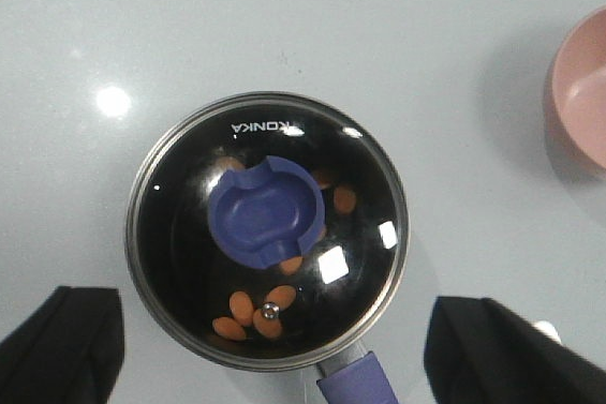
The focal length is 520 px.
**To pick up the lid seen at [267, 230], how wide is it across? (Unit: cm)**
approximately 17.0 centimetres

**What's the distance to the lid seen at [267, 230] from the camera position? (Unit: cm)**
approximately 27.4 centimetres

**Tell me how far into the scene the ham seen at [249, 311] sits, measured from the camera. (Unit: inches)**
approximately 12.1 inches

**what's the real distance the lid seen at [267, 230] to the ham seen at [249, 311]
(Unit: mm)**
approximately 59 millimetres

